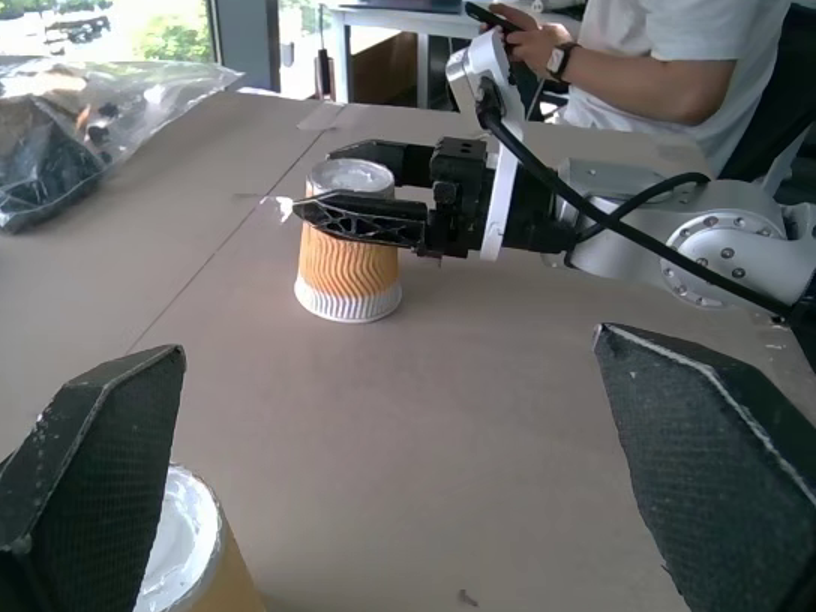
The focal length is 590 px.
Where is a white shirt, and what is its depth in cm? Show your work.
Position in the image: (674, 33)
Edges: (582, 22), (770, 73)
Apparent size = √((770 − 582)² + (73 − 22)²) = 195 px
Actual size ≈ 29.7 cm
Distance = focal length × actual size / apparent size = 590 × 29.7 / 195 = 89.9 cm
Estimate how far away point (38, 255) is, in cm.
45.2
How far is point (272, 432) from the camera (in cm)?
30.9
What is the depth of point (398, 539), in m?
0.259
